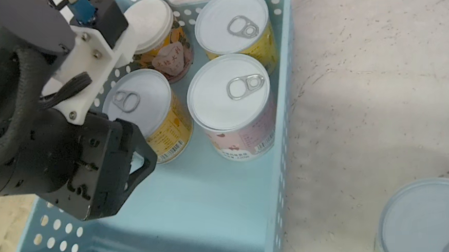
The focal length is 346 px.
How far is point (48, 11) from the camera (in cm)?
17.6
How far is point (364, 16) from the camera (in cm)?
36.1
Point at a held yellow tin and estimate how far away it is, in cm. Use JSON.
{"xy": [174, 128], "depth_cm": 34.3}
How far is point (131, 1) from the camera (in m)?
0.411
